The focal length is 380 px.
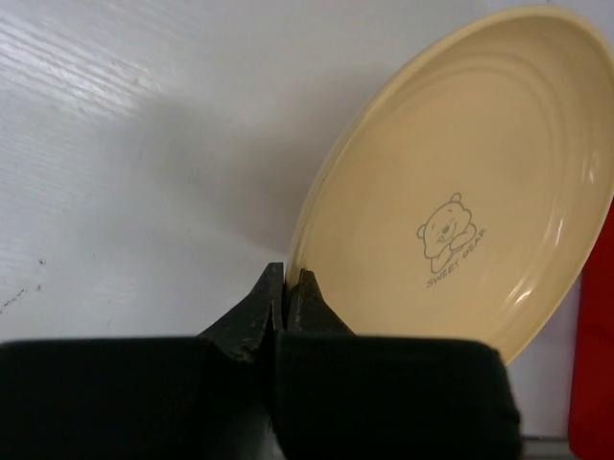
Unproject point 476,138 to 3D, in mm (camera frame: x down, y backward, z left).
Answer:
(-42, -167, -75)

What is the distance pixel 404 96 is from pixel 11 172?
0.194 metres

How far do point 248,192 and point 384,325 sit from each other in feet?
0.380

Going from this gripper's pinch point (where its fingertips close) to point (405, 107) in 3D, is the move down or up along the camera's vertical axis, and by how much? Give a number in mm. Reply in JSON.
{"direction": "up", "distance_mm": 64}

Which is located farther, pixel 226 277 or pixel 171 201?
pixel 226 277

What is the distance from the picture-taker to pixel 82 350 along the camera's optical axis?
1.30 inches

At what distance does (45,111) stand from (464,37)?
19.6 centimetres

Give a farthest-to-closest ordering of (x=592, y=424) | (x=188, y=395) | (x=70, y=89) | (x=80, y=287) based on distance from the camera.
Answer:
(x=592, y=424) > (x=80, y=287) > (x=70, y=89) > (x=188, y=395)

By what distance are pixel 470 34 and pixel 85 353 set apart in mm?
145

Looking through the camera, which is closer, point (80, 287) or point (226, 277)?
point (80, 287)

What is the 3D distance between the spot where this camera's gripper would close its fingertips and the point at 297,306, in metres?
0.050

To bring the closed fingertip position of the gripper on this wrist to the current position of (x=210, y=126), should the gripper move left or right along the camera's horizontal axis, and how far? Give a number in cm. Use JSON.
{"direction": "left", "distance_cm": 5.0}

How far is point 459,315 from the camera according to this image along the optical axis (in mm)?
214

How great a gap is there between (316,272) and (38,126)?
161 mm

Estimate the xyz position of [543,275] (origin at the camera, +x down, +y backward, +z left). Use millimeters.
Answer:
(25, -221, -140)

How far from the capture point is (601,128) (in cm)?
18.1

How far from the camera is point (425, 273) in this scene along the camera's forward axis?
192 mm

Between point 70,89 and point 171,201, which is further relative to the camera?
point 171,201

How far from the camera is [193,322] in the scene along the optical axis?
0.249 metres

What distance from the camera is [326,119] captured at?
9.70 inches

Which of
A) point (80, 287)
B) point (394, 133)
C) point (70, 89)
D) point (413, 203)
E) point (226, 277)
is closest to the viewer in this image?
point (394, 133)

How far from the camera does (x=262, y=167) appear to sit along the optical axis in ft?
0.781

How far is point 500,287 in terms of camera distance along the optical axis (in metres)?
0.220

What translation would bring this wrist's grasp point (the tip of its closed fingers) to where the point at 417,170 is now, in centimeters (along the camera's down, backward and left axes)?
(-4.4, -1.0, -5.3)

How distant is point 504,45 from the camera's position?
141 mm

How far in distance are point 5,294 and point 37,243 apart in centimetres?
3.3

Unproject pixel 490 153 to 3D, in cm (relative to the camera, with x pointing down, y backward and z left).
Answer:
(-3.7, -17.5, -8.6)
